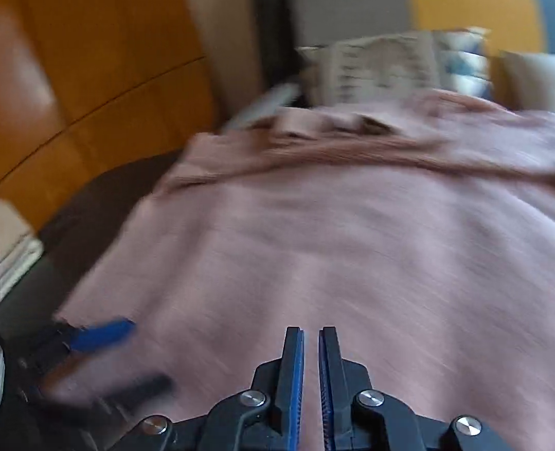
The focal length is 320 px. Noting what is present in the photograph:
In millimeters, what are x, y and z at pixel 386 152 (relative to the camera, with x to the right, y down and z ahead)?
(105, -74, 294)

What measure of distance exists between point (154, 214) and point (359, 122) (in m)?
0.267

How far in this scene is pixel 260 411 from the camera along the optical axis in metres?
0.074

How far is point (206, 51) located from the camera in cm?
133.4

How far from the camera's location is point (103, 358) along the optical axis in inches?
7.98

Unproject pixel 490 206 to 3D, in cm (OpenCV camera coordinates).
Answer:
(16.3, -1.8, 20.3)

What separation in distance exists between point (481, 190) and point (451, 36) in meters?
0.696

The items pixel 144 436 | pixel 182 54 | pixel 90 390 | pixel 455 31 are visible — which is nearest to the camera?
pixel 144 436

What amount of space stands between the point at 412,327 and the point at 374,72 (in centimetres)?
77.6

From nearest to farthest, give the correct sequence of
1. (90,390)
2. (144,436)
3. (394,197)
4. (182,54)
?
(144,436)
(90,390)
(394,197)
(182,54)

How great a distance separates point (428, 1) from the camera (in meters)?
0.670

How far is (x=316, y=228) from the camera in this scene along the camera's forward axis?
0.242m

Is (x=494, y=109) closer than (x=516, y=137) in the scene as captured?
No

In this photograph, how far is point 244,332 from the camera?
0.182m

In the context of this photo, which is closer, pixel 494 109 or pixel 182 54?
pixel 494 109

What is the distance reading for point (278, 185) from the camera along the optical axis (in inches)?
12.43

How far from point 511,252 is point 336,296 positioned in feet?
0.398

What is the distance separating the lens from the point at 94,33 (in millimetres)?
812

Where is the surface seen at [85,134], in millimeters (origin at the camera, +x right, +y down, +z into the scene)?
(-622, -302, 859)

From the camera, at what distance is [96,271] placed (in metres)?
0.324

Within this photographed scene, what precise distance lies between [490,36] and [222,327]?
972 mm

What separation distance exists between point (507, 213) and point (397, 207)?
0.292 ft

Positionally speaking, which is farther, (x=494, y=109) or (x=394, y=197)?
(x=494, y=109)
